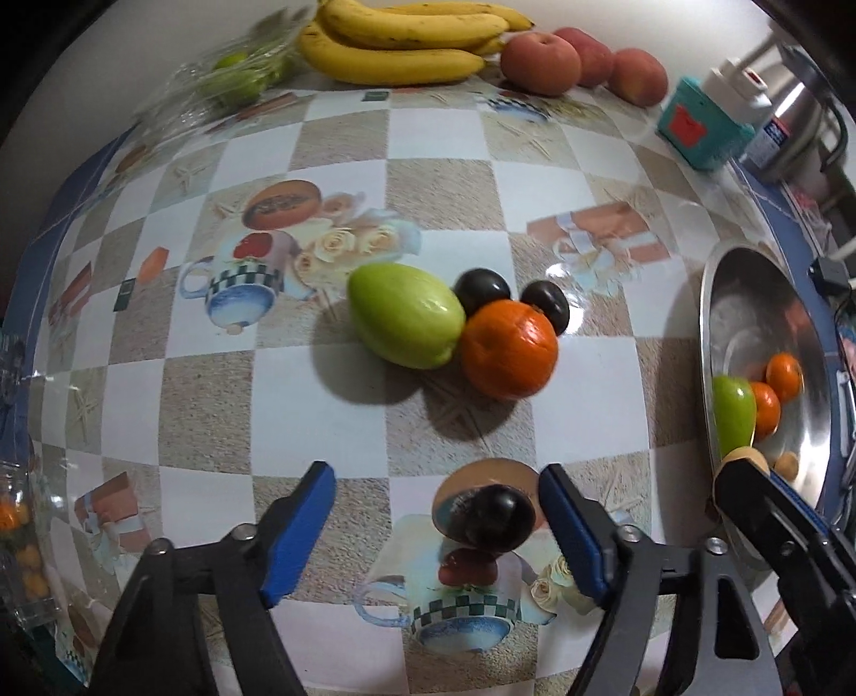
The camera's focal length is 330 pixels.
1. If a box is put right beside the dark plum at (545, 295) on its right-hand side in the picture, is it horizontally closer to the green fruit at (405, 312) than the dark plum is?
No
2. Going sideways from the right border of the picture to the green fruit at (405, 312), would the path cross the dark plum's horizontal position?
Yes
